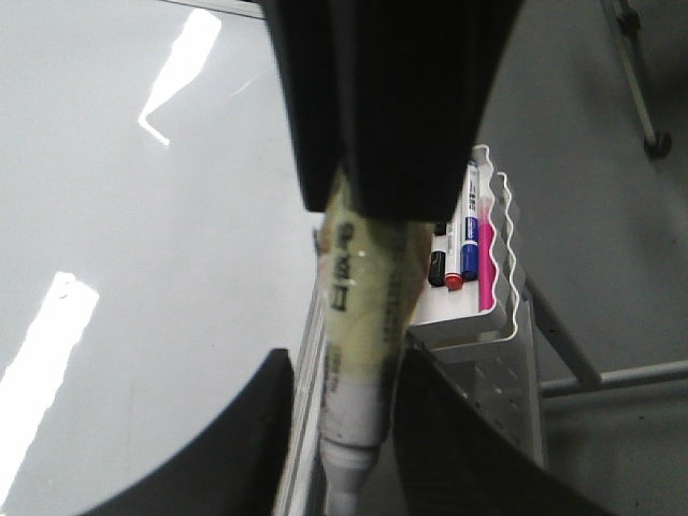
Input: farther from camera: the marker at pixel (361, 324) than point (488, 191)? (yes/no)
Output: no
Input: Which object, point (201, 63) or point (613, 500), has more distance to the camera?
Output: point (613, 500)
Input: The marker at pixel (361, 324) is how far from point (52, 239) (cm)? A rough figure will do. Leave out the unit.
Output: 25
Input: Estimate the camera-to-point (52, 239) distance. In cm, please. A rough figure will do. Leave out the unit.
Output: 29
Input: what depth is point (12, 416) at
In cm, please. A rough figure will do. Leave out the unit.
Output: 23
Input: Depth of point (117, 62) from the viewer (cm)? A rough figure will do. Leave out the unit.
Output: 41
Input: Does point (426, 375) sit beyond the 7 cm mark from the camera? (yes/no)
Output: yes
